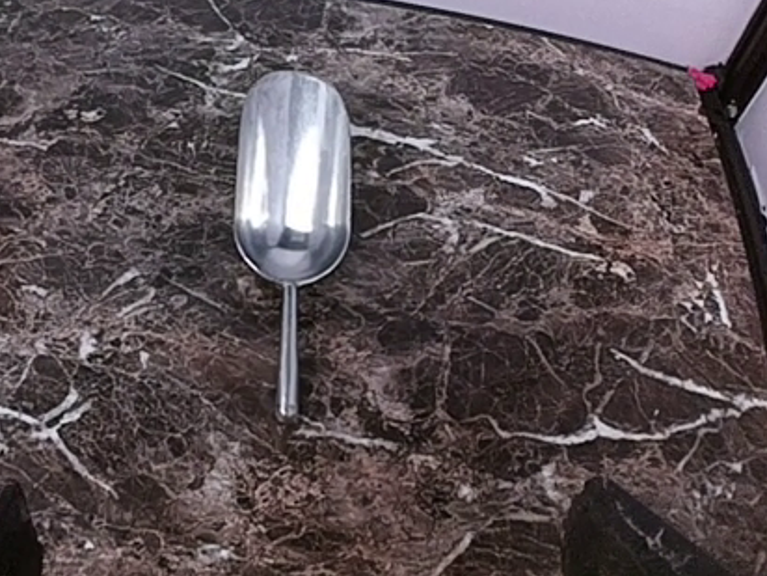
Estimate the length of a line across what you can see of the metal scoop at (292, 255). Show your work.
Real span ≈ 17.5 cm
Edges: (292, 73), (292, 418)
Span in pixels = 418 - 73 = 345 px
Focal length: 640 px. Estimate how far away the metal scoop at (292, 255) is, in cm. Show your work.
Distance = focal length * real span / span in pixels = 640 * 17.5 / 345 = 32.5 cm
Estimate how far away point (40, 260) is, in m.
0.334
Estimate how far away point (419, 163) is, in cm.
38.9
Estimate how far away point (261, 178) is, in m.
0.313
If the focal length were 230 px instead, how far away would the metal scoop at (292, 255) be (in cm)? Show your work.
Distance = focal length * real span / span in pixels = 230 * 17.5 / 345 = 11.7 cm
